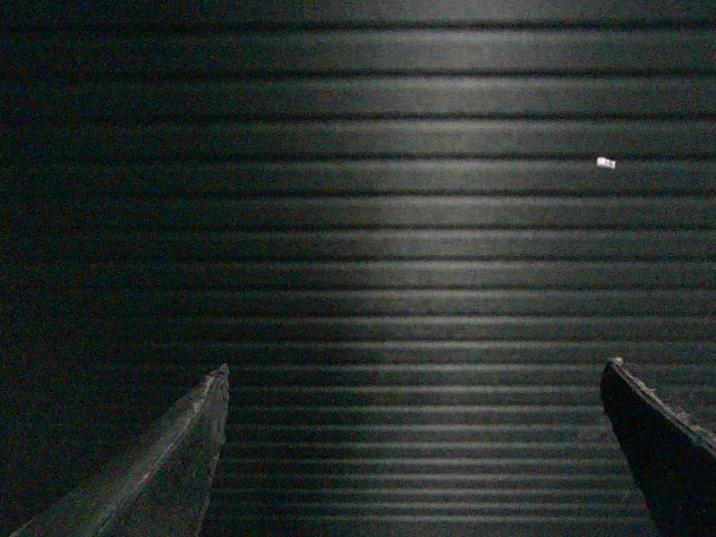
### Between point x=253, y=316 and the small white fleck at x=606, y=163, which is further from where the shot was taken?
Point x=253, y=316

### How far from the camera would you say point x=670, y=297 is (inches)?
Roughly 12.2 inches

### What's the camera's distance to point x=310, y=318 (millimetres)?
Roughly 329 millimetres

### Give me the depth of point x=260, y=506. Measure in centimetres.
Roughly 43.9 centimetres

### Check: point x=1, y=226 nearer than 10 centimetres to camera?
No

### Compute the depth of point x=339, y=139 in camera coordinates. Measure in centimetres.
Roughly 27.2 centimetres

